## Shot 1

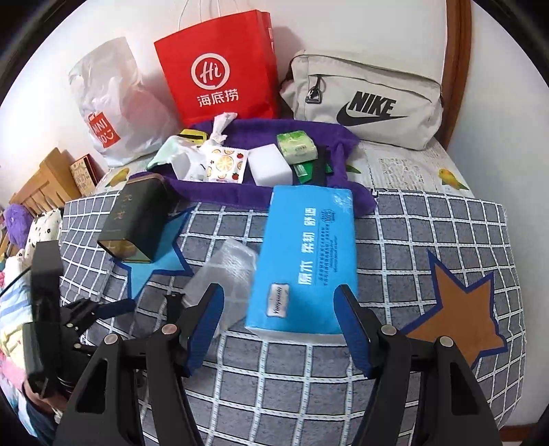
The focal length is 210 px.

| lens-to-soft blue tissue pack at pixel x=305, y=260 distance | 17.2 centimetres |
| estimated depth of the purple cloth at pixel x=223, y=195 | 28.1 centimetres |
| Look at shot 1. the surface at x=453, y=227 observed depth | 23.0 centimetres |
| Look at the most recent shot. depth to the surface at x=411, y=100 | 29.3 centimetres |
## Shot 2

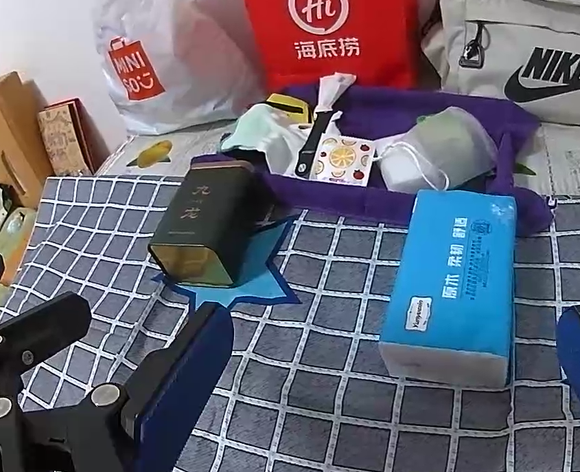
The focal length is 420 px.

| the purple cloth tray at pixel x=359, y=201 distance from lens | 41.3 centimetres |
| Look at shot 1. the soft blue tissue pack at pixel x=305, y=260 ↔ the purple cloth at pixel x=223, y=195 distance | 16.4 centimetres |
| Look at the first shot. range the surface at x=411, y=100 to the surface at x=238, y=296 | 45.6 centimetres |
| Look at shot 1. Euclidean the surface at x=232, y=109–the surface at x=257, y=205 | 26.5 centimetres |
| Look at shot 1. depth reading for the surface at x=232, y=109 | 39.0 centimetres |
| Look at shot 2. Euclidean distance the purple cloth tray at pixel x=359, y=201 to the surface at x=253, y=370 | 19.2 centimetres |
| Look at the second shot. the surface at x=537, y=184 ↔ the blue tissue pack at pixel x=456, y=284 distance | 21.3 centimetres |
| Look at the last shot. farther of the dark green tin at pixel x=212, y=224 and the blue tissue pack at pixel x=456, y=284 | the dark green tin |
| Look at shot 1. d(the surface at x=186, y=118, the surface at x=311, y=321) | 49.9 centimetres |
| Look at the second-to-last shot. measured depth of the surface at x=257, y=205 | 27.9 centimetres |
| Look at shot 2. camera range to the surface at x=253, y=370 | 34.0 centimetres |
